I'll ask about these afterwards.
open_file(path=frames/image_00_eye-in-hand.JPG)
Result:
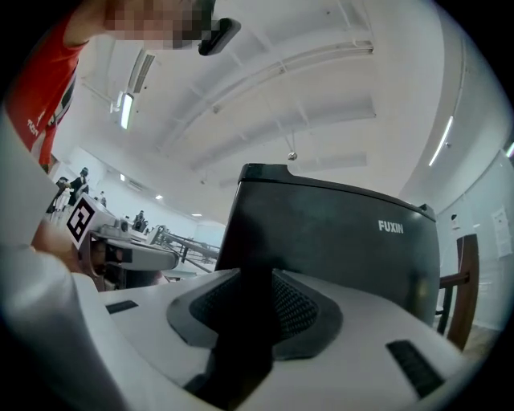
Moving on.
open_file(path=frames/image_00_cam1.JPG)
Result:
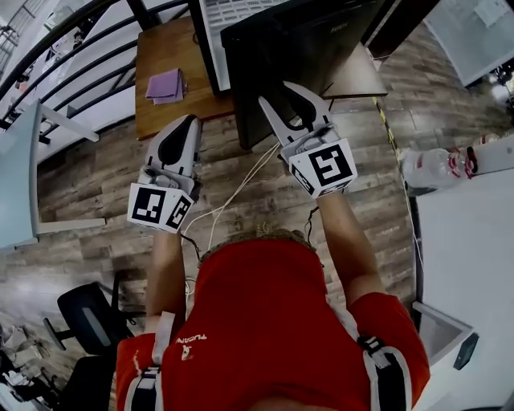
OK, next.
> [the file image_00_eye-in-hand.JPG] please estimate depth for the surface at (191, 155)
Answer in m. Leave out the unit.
3.75
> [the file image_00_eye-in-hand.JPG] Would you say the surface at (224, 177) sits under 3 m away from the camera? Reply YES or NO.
NO
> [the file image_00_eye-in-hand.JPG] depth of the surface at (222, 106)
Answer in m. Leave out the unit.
1.95
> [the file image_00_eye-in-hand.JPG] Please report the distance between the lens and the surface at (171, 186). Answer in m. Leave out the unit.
4.96
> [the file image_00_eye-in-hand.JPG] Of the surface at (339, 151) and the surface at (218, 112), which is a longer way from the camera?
surface at (339, 151)
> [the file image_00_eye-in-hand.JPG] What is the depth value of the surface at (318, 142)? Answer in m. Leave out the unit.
2.60
